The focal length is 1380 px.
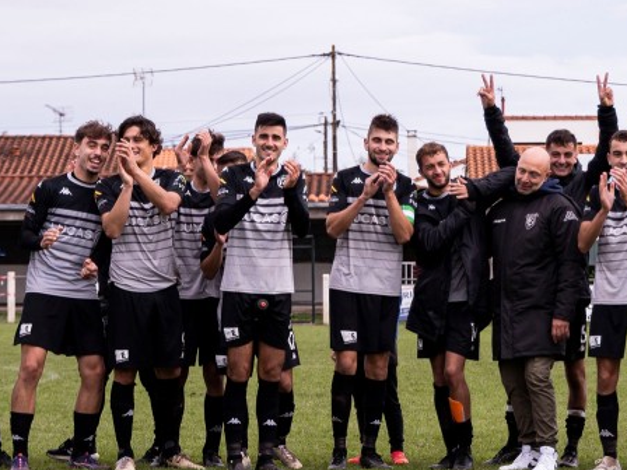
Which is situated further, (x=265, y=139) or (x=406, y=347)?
(x=406, y=347)

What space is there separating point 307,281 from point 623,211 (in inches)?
1334

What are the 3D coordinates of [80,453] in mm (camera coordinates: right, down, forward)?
(-1593, 1499, 9437)

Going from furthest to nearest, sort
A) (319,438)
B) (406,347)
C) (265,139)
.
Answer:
(406,347)
(319,438)
(265,139)

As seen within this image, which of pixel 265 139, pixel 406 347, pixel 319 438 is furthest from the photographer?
pixel 406 347

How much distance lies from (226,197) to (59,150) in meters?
45.9

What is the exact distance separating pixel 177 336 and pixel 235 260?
666mm

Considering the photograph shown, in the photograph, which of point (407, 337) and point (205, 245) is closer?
point (205, 245)

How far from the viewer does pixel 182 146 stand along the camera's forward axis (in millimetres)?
9805

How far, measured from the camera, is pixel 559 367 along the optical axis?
64.8ft

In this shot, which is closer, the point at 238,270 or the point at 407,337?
the point at 238,270

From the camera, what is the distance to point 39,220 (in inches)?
360

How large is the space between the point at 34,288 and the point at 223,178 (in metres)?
1.47

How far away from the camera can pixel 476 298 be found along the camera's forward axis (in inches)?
366

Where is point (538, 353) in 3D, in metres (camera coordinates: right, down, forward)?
(1.47, 0.78, 9.00)

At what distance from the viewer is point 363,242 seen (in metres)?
9.25

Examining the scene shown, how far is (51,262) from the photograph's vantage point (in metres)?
9.21

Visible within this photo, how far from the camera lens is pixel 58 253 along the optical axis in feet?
30.2

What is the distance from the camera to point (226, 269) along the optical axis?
9094 mm

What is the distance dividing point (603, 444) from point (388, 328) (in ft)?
5.26

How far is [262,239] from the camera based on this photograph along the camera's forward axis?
9.05 m

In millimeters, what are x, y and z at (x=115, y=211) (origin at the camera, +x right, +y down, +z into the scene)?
(-1271, -148, 8874)

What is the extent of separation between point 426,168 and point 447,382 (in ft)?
4.83
